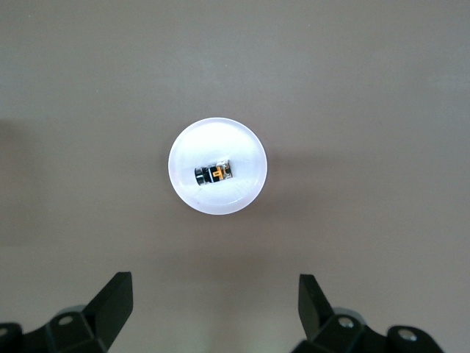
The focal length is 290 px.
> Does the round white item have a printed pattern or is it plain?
Plain, no pattern
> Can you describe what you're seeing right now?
A small black and orange battery lies on a round white plate on a plain greyish surface, with two black gripper fingers at the bottom of the view.
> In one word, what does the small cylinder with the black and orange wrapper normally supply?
Power
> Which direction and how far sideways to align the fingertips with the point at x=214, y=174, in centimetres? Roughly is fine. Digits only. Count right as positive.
-3
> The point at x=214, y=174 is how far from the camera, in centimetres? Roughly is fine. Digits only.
52
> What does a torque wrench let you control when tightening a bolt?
How tight it gets
